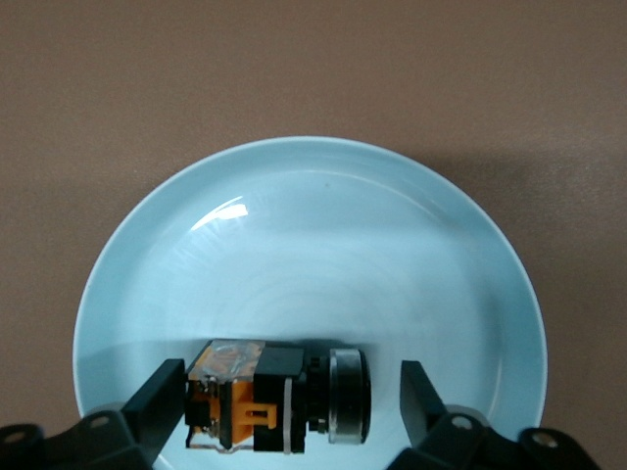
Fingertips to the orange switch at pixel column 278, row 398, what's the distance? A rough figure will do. 0.03 metres
